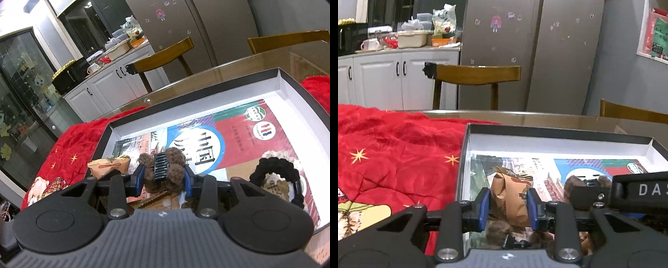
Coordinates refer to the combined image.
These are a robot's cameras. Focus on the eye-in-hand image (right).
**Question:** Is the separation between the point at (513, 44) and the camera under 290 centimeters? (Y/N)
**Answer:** Y

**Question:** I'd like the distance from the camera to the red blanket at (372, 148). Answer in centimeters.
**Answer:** 24.7 centimeters

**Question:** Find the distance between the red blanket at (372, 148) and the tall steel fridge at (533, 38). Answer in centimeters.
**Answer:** 118.6 centimeters

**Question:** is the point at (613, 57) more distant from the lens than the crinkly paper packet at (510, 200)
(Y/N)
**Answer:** Y

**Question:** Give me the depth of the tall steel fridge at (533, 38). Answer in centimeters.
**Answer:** 118.8 centimeters

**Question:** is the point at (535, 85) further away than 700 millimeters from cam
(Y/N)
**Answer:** Y

